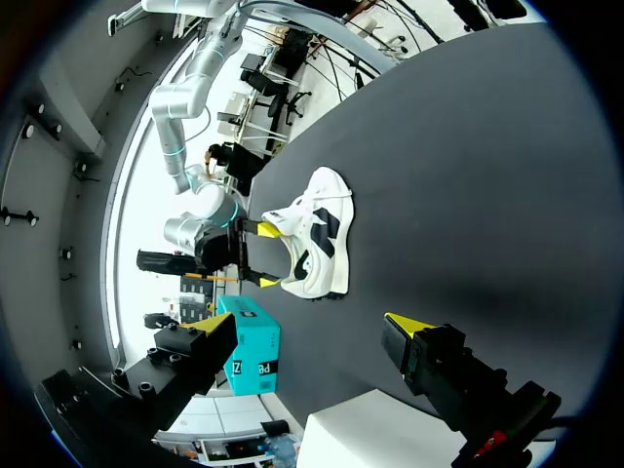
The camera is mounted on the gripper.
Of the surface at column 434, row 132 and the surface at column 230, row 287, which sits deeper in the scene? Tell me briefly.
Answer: The more distant is the surface at column 230, row 287.
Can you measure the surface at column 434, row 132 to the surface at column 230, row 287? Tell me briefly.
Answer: It's about 11.5 ft.
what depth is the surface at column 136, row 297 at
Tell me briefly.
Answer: I'd say 7.9 ft.
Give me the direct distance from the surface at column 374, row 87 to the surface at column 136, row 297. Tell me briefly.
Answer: approx 12.7 ft
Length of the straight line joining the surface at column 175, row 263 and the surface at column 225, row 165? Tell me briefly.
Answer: Roughly 4.4 ft.
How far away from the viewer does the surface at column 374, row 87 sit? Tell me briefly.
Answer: Looks like 1.3 ft.
